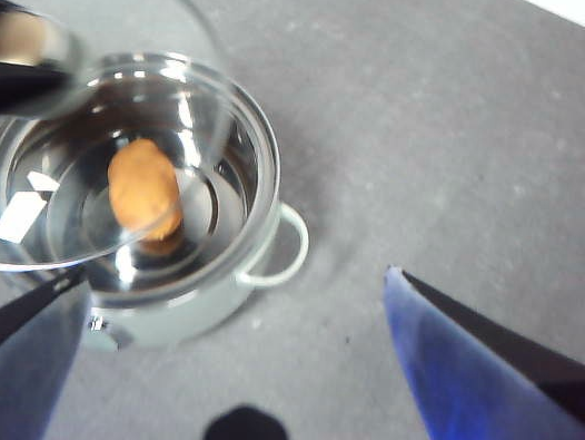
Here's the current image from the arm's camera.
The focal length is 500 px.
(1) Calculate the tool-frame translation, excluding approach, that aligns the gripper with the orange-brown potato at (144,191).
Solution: Left: 7.9 centimeters; down: 8.9 centimeters.
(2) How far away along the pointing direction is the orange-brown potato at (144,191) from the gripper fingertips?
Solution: 27.7 centimeters.
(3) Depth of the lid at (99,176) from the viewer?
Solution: 48.9 centimeters.
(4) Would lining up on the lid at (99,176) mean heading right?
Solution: No.
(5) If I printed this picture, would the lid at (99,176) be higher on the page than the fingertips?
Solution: Yes.
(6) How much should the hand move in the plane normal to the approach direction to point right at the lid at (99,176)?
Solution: Left: 13.4 centimeters; down: 10.0 centimeters.
